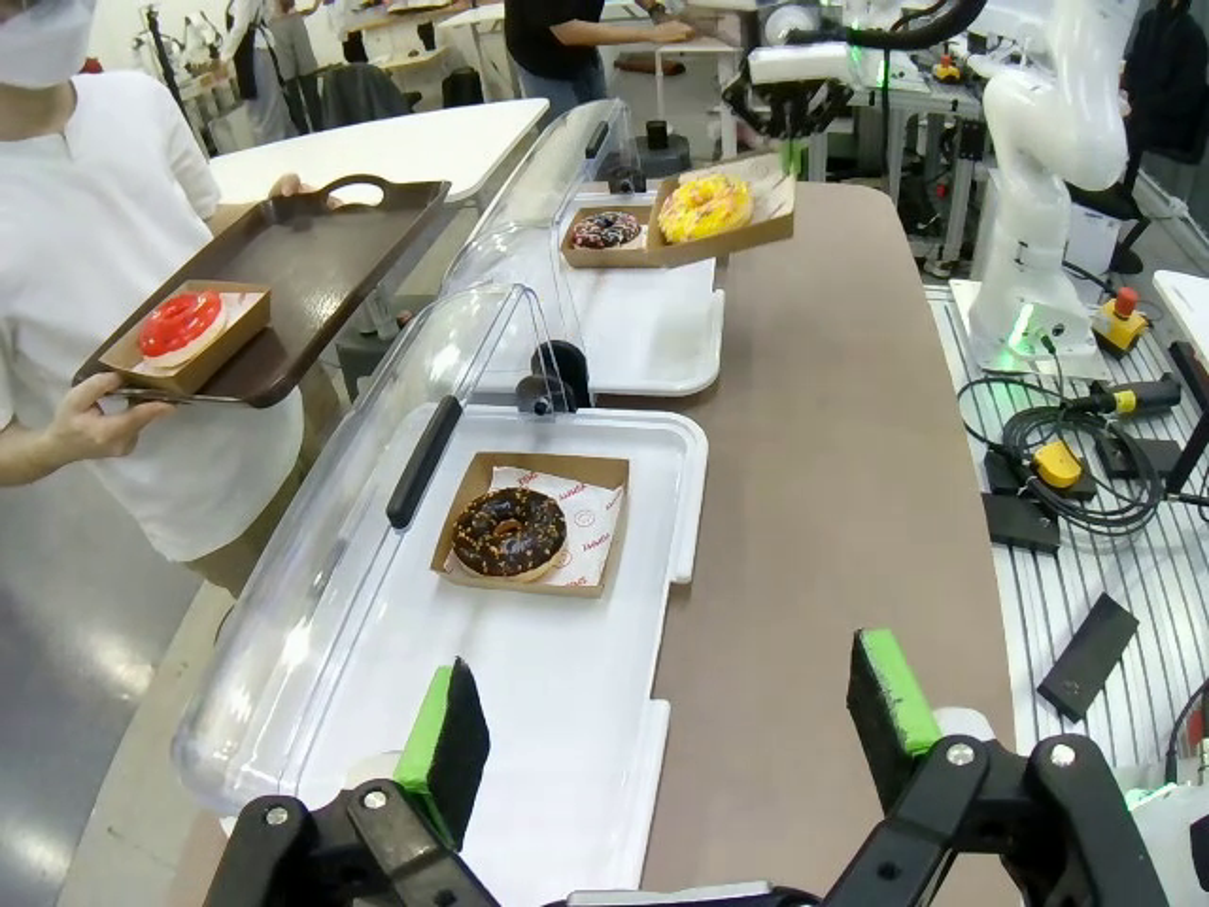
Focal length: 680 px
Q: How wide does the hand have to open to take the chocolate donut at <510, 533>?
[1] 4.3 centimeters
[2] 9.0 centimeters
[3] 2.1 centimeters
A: 2
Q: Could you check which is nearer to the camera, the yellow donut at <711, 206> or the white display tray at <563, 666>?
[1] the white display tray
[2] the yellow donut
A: 1
